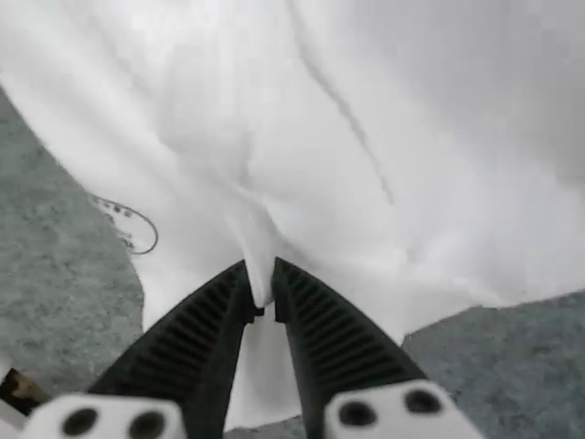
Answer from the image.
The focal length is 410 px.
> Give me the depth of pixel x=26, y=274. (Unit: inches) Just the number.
5.8
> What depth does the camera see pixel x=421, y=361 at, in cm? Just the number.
15.3
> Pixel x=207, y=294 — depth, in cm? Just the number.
11.2
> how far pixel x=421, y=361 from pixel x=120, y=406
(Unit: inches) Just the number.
4.5
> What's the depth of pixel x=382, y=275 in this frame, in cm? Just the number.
13.1
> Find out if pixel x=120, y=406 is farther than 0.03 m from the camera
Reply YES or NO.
YES
